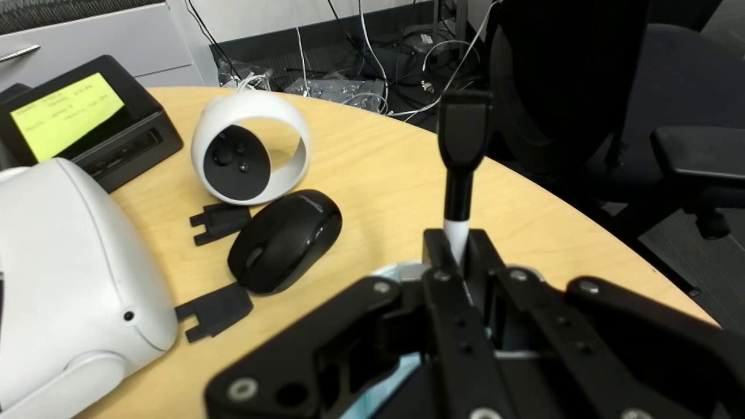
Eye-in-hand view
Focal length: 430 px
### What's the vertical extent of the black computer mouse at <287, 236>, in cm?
3.1

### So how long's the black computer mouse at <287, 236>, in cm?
9.4

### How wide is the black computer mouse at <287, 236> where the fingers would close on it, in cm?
5.8

